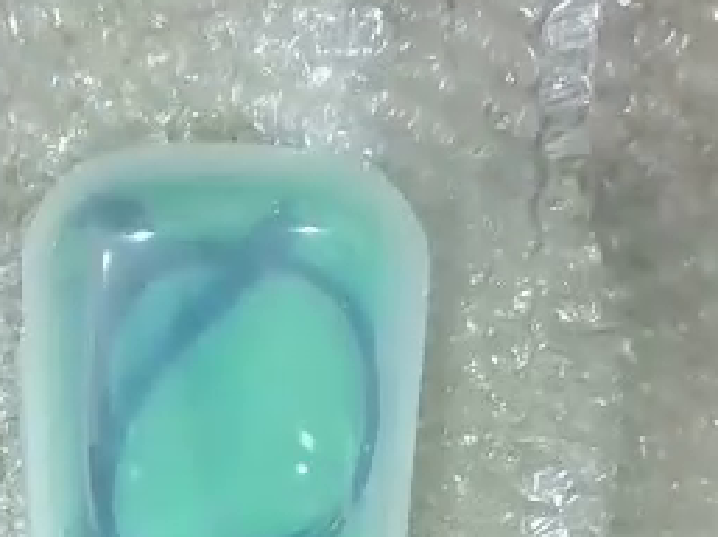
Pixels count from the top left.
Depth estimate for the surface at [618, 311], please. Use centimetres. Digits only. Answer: 16.7
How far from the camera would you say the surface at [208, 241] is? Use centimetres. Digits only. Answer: 14.8
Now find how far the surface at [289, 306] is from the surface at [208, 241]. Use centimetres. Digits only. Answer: 1.6
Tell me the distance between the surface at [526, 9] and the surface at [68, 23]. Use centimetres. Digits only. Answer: 7.3
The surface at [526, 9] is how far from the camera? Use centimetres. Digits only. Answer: 16.1
